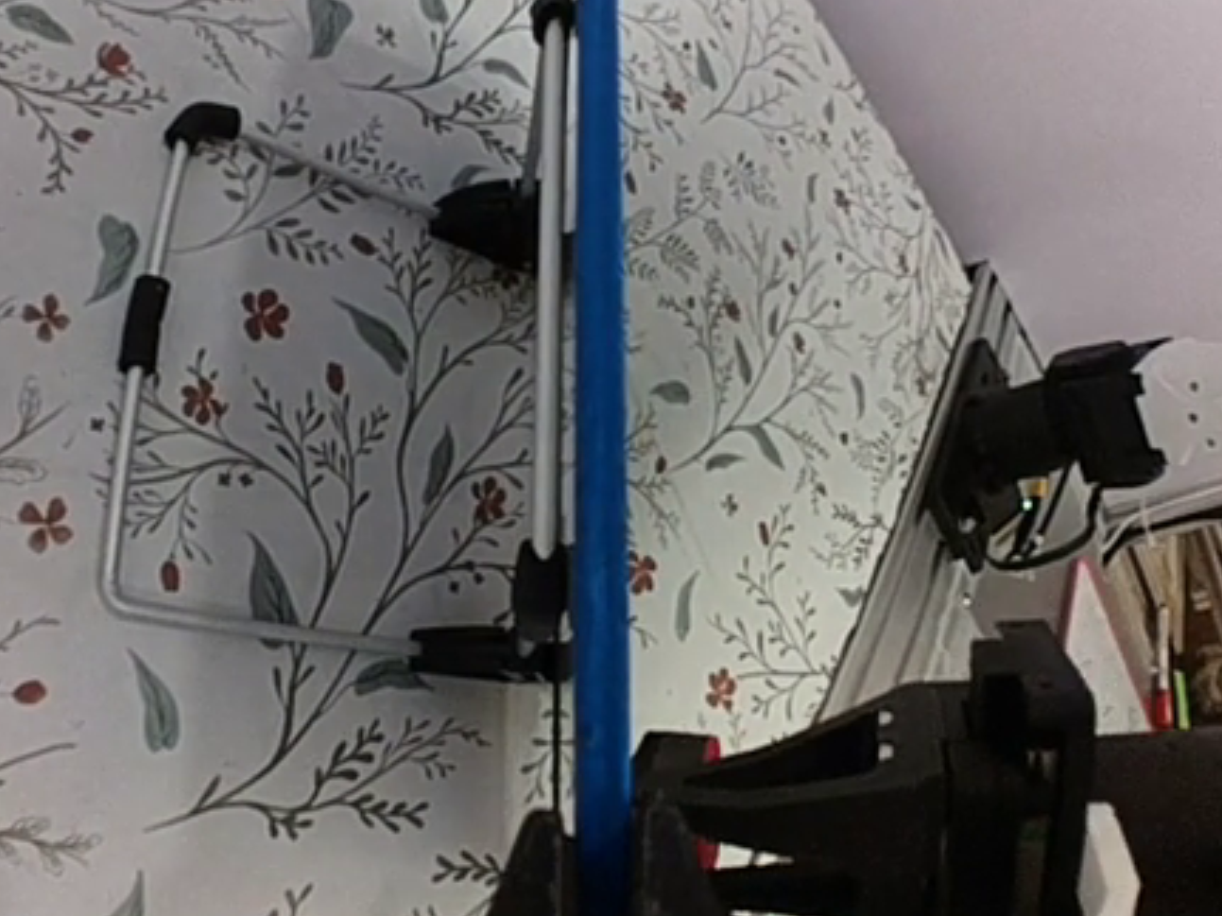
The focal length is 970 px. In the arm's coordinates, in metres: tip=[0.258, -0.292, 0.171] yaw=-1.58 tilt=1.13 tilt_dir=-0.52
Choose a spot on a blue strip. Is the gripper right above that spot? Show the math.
Blue strip: at (602, 545)
Going straight down, the gripper lands at: (109, 785)
Error right in the picture ~ -0.007 m (measured parallel to the ground, though from here the point appears right of the landing spot)
Error up in the picture ~ 0.031 m
Picture right, in the arm's axes = (cos(yaw), sin(yaw)) = (cos(-1.58), sin(-1.58)) = (-0.009, -1.000)
Picture up, in the arm's axes = (-sin(yaw), cos(yaw)) = (1.000, -0.009)
Move = error right * picture right + error up * picture up = -0.007 * (-0.009, -1.000) + 0.031 * (1.000, -0.009) = (0.031, 0.007) m
Target = tip + move = (0.258, -0.292) + (0.031, 0.007) = (0.289, -0.285) m
Distance to move = sqrt(0.031**2 + 0.007**2) = 0.032 m
Lined up (within 0.02 m)? 0.032 >= 0.02, so no
